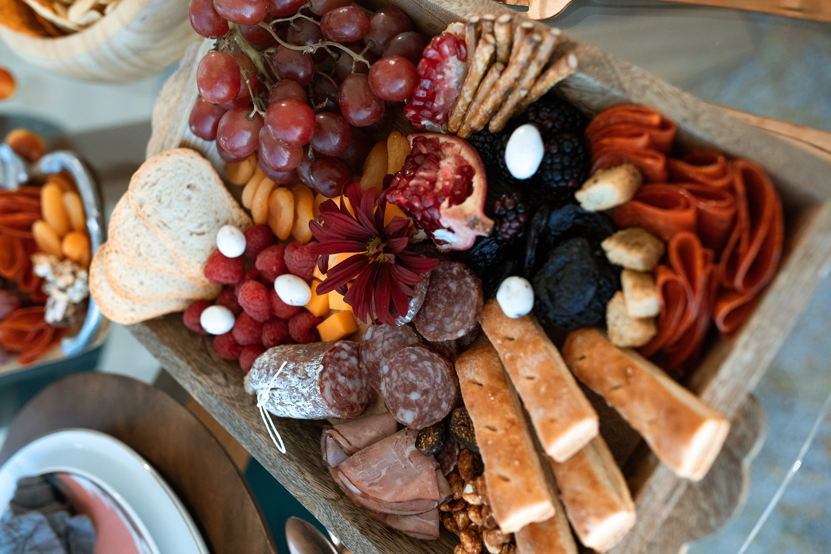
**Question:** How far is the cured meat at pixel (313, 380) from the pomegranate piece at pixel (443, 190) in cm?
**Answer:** 13.1

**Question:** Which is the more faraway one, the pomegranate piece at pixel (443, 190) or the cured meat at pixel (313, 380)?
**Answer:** cured meat

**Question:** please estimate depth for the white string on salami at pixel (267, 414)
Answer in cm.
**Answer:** 33.9

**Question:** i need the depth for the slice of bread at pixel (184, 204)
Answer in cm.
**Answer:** 37.0

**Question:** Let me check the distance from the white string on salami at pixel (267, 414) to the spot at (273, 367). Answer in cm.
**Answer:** 2.9

